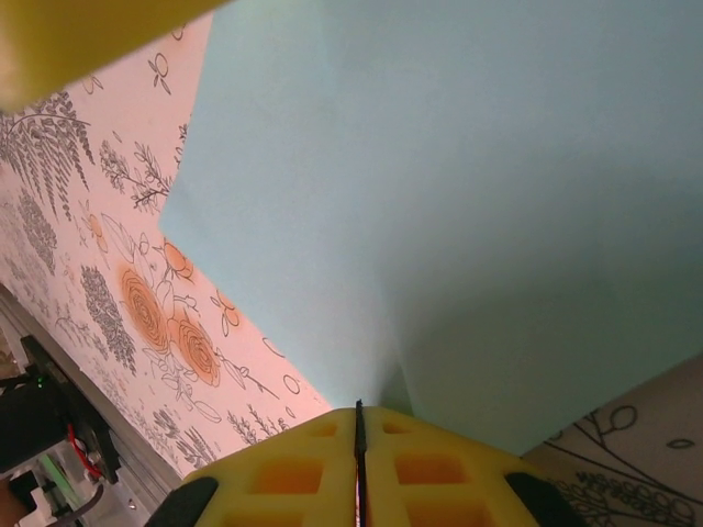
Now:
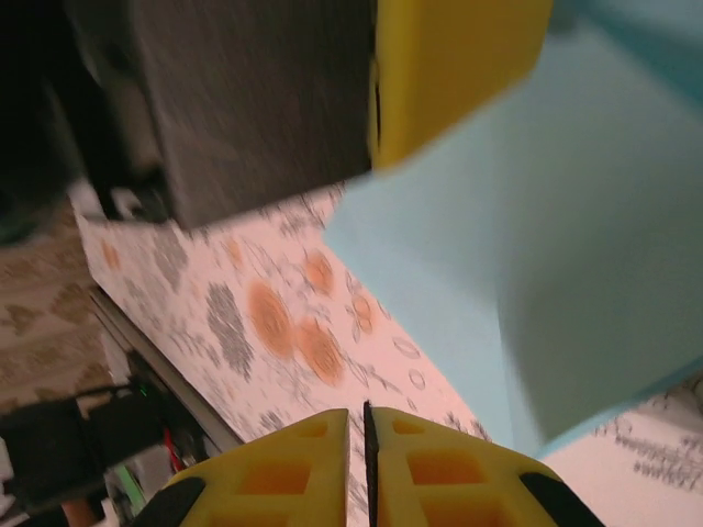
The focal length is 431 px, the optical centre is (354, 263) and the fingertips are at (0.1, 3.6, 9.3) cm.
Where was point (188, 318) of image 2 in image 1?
[70, 304]
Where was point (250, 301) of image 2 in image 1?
[121, 286]
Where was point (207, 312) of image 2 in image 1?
[85, 298]
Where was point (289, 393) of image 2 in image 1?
[174, 390]
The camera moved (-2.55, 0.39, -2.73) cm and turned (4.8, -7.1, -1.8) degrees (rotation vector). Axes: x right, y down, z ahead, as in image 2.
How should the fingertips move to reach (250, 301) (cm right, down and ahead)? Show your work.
In image 1: (121, 286)
Lens distortion: small
Corrected for the turn = (121, 286) rotated by (-4.8, 7.1, 1.8) degrees = (184, 314)
Parallax in x = 184 - 250 = -66 px
Pixels from centre = 184 - 354 = -170 px
Depth = (focal length × move right - pixels from centre × move ahead) / parallax = (431 × (-2.55) - (-170) × (-2.73)) / (-66) = (-1099.05 - 464.1) / (-66) = -1563.15 / (-66) = 23.7 cm
Right of the camera = (x - centre x) × depth / focal length = (250 - 354) × 23.7 / 431 = -5.7 cm
Down from the camera = (y - centre y) × depth / focal length = (301 - 263) × 23.7 / 431 = 2.1 cm
Offset = (right, down, depth) - fingertips = (-5.7, 2.1, 23.7) - (0.1, 3.6, 9.3) = (-5.8, -1.5, 14.4) cm
If I closed now, would that point be between the fingertips? no
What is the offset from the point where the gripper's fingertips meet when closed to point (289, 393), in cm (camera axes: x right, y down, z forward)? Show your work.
In image 1: (174, 390)
Lens distortion: small
Corrected for the turn = (174, 390) rotated by (-4.8, 7.1, 1.8) degrees = (226, 419)
Parallax in x = 226 - 289 = -63 px
Pixels from centre = 226 - 354 = -128 px
Depth = (focal length × move right - pixels from centre × move ahead) / parallax = (431 × (-2.55) - (-128) × (-2.73)) / (-63) = (-1099.05 - 349.44) / (-63) = -1448.49 / (-63) = 23.0 cm
Right of the camera = (x - centre x) × depth / focal length = (289 - 354) × 23.0 / 431 = -3.5 cm
Down from the camera = (y - centre y) × depth / focal length = (393 - 263) × 23.0 / 431 = 6.9 cm
Offset = (right, down, depth) - fingertips = (-3.5, 6.9, 23.0) - (0.1, 3.6, 9.3) = (-3.6, 3.3, 13.7) cm
If I closed now, would that point be between the fingertips? no
